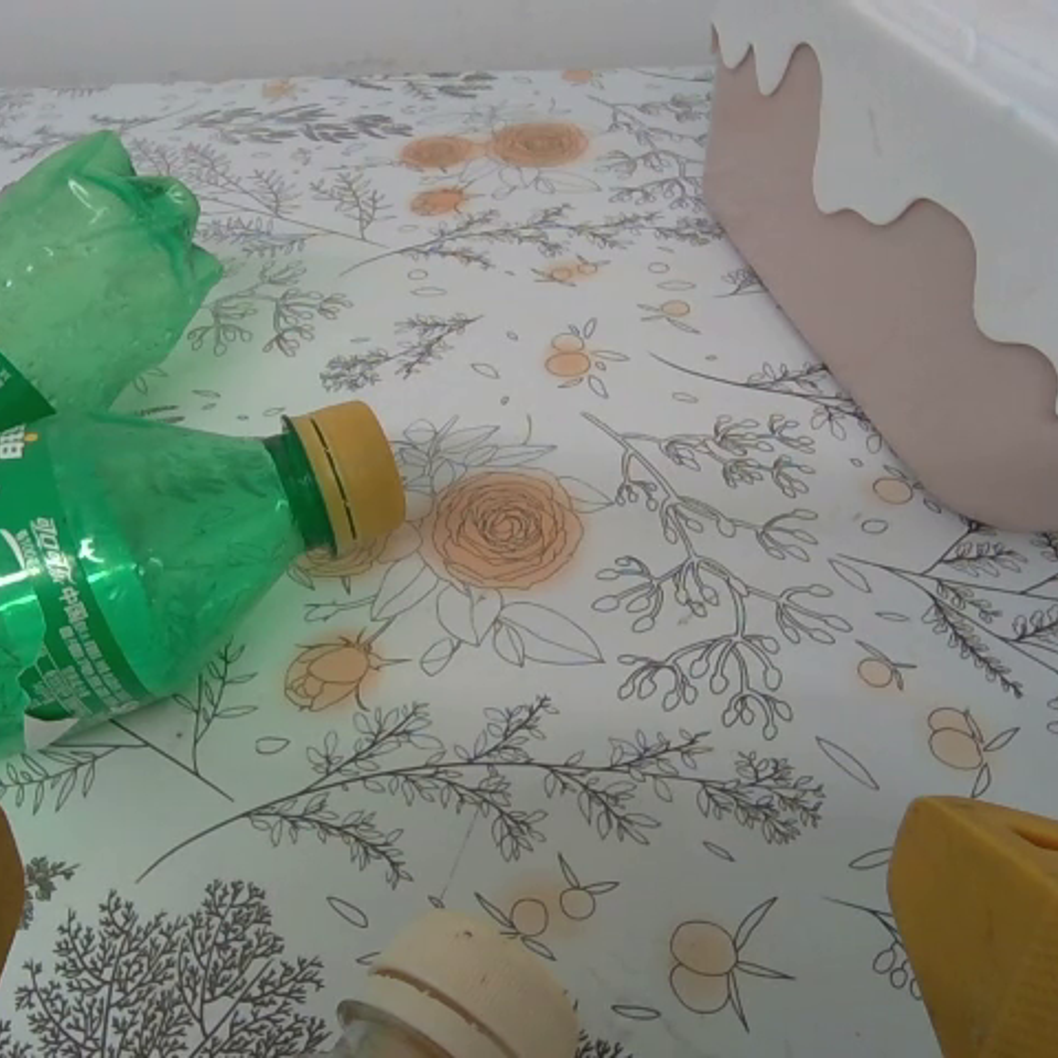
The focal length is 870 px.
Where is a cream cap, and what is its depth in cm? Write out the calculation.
Position in the image: (459, 988)
Edges: (377, 958), (573, 1025)
Span in the image = sqrt((573 - 377)**2 + (1025 - 958)**2) = 207 px
Physical span ~ 3.0 cm
Distance from the camera = focal length * physical span / span in the image = 870 * 3.0 / 207 = 12.6 cm
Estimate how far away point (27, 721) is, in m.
0.159
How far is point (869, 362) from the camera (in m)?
0.217
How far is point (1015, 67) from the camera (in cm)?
17.2
